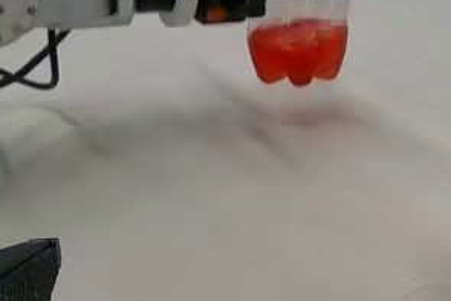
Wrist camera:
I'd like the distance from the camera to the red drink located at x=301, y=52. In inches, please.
15.7 inches, roughly.
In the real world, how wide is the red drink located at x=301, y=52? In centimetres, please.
6.3 centimetres
